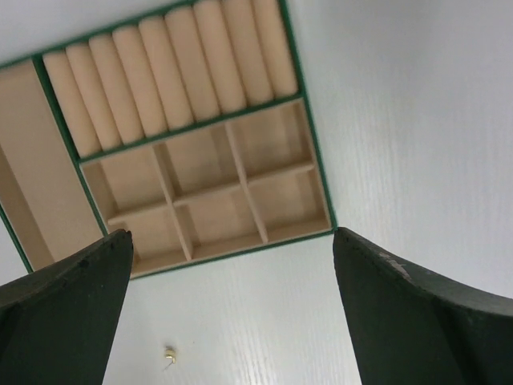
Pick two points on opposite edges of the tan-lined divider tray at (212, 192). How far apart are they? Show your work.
True span ≈ 14.2 cm
Edge pixels: (105, 222), (316, 163)
Span in pixels = sqrt((316 - 105)^2 + (222 - 163)^2) = 219 px
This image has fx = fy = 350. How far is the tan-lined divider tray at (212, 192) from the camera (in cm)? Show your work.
Distance from the camera = focal length * true span / span in pixels = 350 * 14.2 / 219 = 22.7 cm
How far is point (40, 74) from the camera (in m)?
0.20
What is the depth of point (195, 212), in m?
0.24
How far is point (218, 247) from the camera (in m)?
0.24
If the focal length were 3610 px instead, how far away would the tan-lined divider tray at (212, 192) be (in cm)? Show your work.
Distance from the camera = focal length * true span / span in pixels = 3610 * 14.2 / 219 = 234.1 cm
